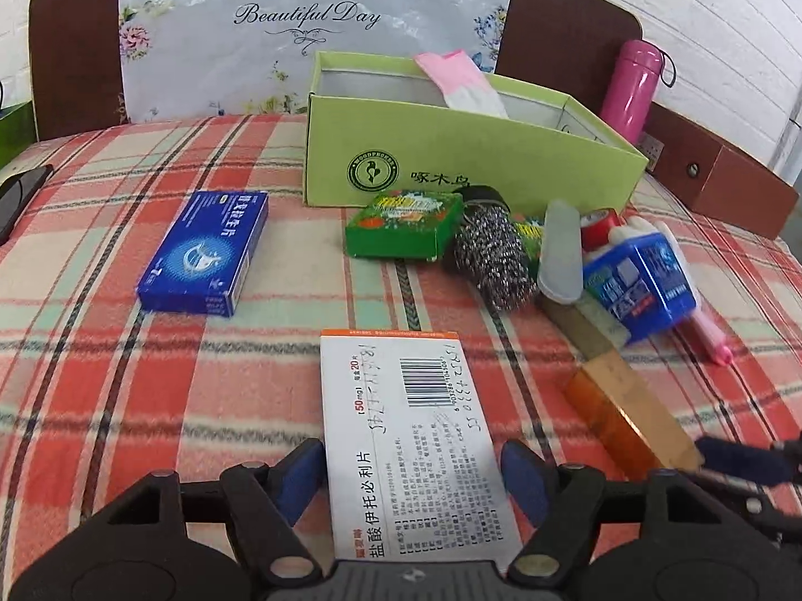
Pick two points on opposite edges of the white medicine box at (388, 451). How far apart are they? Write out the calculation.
Physical span ≈ 5.9 cm
Opposite edges: (327, 457), (492, 442)
Span in the image = sqrt((492 - 327)^2 + (457 - 442)^2) = 166 px
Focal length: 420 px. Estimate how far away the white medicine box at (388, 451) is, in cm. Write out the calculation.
Depth = focal length * physical span / span in the image = 420 * 5.9 / 166 = 14.9 cm
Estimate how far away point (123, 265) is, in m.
0.220
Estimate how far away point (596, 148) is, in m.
0.277
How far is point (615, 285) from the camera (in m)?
0.227
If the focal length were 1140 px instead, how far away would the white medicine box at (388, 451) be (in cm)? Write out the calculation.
Depth = focal length * physical span / span in the image = 1140 * 5.9 / 166 = 40.5 cm
